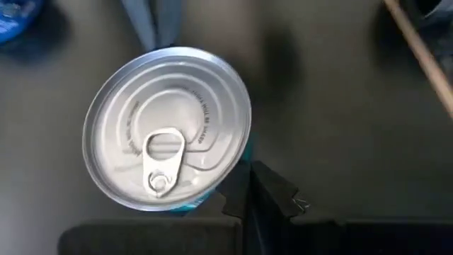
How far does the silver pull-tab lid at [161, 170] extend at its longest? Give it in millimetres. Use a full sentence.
The true length of the silver pull-tab lid at [161, 170], not its pixel size, is 33 mm.

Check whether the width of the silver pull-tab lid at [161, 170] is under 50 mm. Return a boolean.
True

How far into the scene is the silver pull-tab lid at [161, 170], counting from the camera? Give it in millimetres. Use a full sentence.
The distance from the camera to the silver pull-tab lid at [161, 170] comes out to 109 mm.

